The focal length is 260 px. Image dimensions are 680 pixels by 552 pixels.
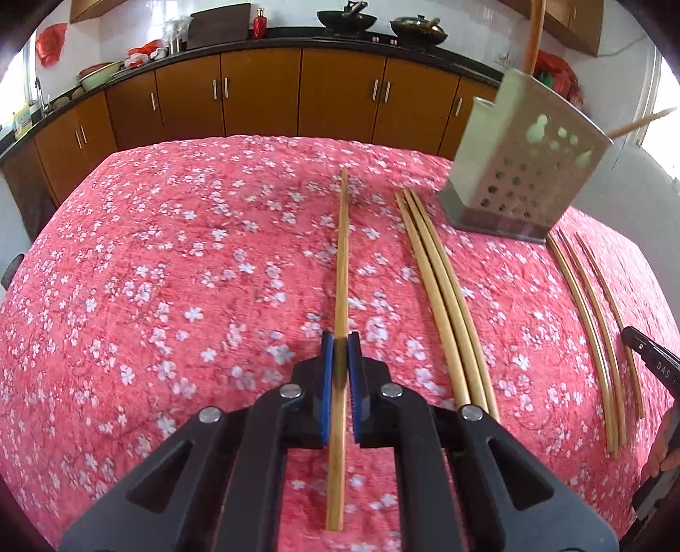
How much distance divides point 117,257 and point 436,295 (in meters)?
0.230

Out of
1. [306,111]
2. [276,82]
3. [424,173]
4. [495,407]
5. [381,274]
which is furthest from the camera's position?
[306,111]

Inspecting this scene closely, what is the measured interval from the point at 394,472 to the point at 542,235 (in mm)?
260

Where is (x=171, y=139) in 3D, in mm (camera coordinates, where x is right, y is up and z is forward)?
(-918, 759, 1067)

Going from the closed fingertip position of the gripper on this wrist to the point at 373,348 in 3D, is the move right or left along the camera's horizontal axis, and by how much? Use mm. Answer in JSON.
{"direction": "right", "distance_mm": 18}

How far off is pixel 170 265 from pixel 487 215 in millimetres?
249

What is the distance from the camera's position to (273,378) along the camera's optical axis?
0.379 feet

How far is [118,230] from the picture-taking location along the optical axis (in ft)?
0.530

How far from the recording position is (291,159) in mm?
243

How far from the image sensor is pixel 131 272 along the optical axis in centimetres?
14.0

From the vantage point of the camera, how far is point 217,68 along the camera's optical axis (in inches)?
32.23

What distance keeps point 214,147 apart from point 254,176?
95mm

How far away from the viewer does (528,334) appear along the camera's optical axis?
0.477ft

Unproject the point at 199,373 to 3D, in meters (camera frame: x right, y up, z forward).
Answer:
(-0.070, -0.048, 0.110)

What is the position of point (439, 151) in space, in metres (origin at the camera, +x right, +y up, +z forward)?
(0.554, 0.694, 1.249)

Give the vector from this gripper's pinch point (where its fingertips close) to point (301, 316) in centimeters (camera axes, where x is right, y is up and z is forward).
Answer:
(-2.0, 1.4, 0.9)

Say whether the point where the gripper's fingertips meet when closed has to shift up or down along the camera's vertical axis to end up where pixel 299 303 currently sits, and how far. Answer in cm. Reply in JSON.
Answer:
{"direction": "up", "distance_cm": 2.0}

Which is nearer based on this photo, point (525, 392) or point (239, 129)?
point (525, 392)

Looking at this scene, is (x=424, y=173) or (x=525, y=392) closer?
(x=525, y=392)

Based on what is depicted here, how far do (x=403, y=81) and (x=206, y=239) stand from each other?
4.089ft

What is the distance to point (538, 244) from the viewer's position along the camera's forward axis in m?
0.217

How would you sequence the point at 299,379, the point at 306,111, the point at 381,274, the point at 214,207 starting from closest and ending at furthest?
the point at 299,379
the point at 381,274
the point at 214,207
the point at 306,111

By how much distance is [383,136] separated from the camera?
1.190 metres

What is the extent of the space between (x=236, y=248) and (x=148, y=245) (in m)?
0.075

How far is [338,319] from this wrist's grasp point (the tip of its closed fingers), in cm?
1.4

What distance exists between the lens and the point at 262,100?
997 mm

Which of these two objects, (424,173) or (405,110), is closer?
(424,173)
